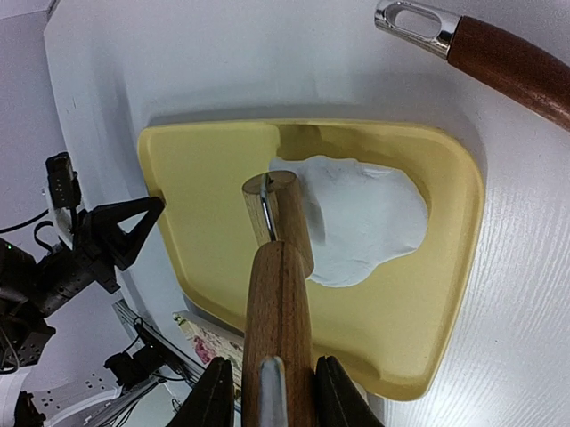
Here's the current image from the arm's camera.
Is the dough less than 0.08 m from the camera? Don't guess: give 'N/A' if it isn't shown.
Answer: No.
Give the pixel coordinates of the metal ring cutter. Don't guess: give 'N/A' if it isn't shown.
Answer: N/A
